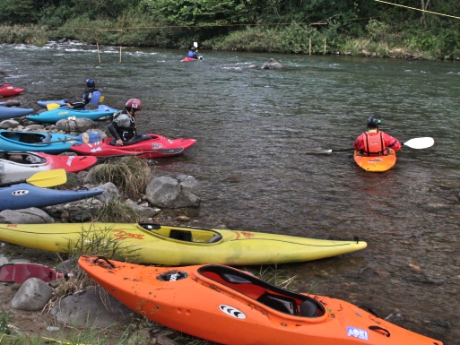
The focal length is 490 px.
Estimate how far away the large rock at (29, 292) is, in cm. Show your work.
Endpoints: (14, 295), (52, 295)
Actual size ≈ 24.6 cm
Apparent size = 52 - 14 = 38 px
Depth = focal length × actual size / apparent size = 490 × 24.6 / 38 = 317.2 cm
